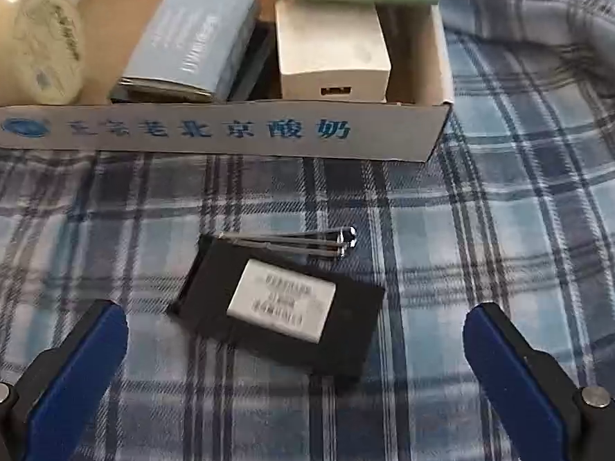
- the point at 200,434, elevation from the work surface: 0 mm
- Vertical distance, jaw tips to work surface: 20 mm
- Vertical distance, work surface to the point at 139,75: 31 mm
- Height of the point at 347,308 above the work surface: 17 mm
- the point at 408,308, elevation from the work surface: 0 mm
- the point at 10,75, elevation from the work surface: 50 mm
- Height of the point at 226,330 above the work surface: 18 mm
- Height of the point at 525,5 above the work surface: 30 mm
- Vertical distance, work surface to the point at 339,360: 17 mm
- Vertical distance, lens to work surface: 148 mm
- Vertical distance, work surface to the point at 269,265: 17 mm
